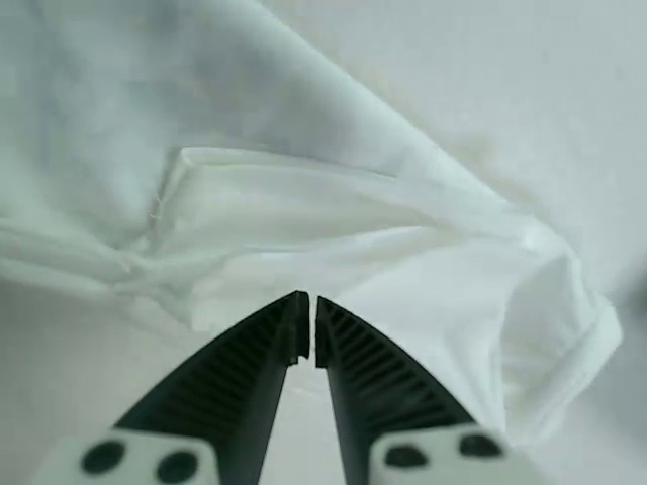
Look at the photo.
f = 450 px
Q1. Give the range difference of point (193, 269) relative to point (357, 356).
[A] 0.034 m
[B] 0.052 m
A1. [B]

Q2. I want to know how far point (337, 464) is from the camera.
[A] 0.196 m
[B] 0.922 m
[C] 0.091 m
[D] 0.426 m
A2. [A]

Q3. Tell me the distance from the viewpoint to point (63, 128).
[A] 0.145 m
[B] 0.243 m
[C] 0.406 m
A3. [A]

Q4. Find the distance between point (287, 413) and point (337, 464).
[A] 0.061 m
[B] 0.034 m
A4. [B]

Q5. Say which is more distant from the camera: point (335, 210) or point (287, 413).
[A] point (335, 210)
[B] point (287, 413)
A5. [B]

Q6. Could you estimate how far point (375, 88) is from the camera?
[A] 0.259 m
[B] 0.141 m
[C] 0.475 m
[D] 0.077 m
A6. [B]

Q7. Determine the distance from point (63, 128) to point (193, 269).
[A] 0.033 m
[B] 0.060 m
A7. [B]

